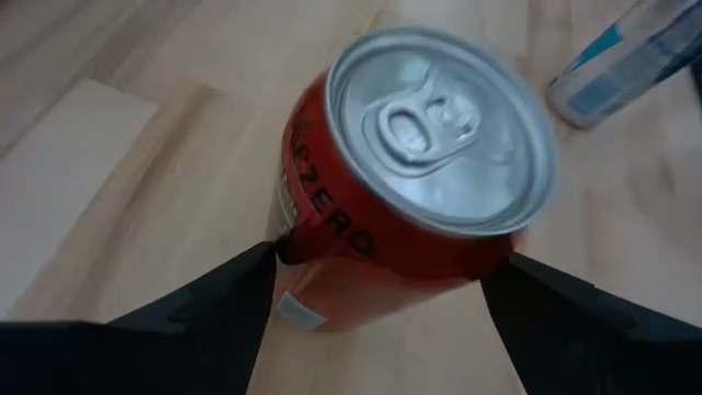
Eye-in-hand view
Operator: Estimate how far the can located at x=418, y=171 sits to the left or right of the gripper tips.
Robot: right 0.004 m
